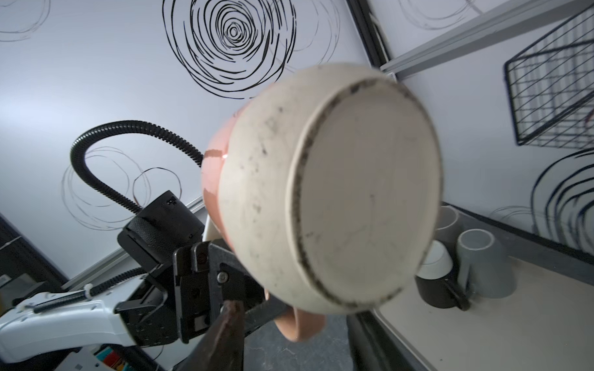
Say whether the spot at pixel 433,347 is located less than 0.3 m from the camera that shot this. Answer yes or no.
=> no
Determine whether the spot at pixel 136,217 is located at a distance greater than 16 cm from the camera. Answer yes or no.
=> yes
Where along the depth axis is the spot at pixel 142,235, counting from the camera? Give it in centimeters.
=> In this image, the depth of the spot at pixel 142,235 is roughly 21.7 cm.
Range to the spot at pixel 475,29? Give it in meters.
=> Along the camera's viewing axis, the spot at pixel 475,29 is 0.354 m out.
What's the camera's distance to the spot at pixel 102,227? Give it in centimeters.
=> The camera sees the spot at pixel 102,227 at a depth of 57.2 cm.
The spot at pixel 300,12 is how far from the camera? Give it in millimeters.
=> The depth of the spot at pixel 300,12 is 571 mm.
